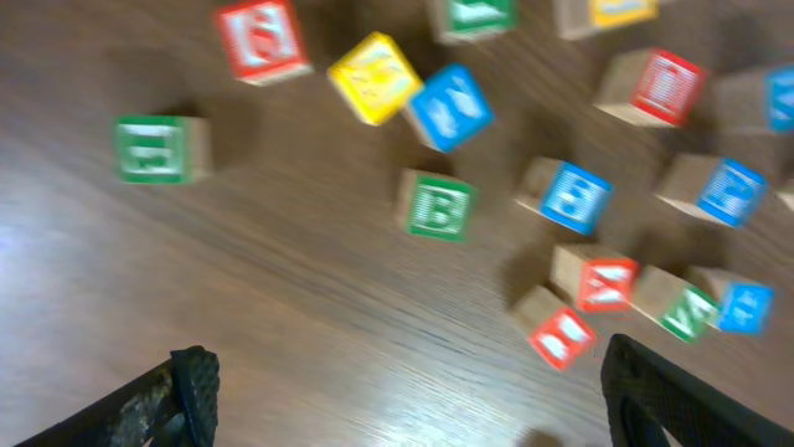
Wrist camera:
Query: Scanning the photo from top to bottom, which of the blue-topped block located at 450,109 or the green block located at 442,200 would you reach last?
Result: The green block
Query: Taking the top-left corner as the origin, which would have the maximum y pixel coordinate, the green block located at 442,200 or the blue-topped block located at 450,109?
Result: The green block
